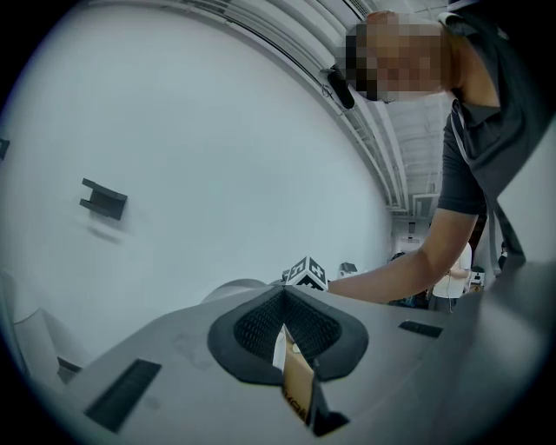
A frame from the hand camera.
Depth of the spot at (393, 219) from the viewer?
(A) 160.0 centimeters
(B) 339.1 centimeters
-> B
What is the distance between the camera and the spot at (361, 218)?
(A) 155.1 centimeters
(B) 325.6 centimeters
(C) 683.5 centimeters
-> A
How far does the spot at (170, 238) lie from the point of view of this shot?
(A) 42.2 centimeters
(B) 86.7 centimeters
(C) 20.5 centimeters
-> A
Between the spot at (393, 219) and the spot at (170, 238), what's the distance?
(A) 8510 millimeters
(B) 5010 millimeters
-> B
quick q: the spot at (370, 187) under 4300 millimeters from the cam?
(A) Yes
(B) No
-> A
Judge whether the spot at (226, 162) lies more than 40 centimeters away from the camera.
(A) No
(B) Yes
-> B
